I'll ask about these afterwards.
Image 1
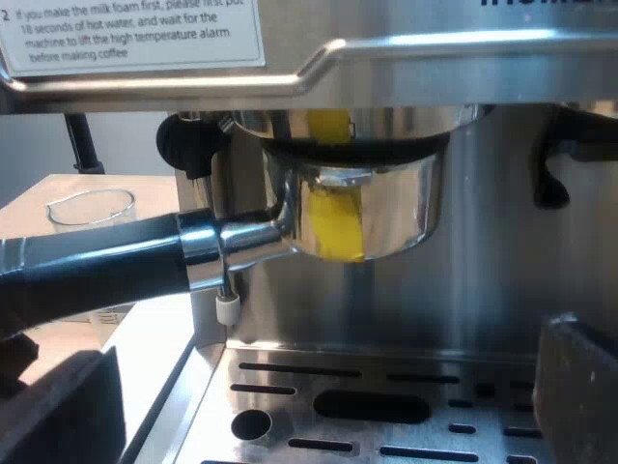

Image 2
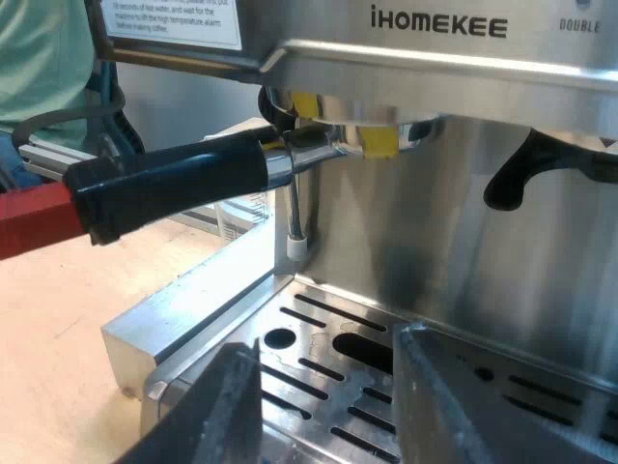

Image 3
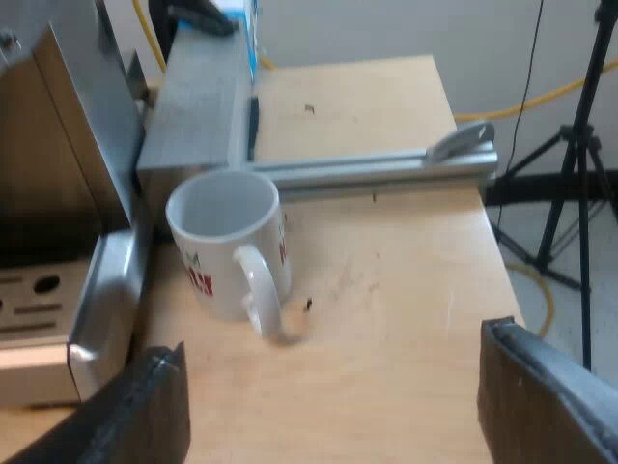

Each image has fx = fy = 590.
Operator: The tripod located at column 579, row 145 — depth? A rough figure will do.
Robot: Somewhere near 121 cm.
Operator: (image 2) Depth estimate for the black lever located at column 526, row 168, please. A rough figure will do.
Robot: I'd estimate 23 cm.
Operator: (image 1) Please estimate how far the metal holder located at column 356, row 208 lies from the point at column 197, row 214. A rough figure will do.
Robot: Around 6 cm.
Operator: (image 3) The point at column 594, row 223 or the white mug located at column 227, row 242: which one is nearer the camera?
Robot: That's the white mug located at column 227, row 242.
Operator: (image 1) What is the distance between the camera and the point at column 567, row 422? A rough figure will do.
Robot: About 10 cm.
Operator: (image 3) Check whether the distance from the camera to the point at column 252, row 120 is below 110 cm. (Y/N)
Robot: Y
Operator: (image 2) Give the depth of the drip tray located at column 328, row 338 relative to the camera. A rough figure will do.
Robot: Depth: 35 cm.
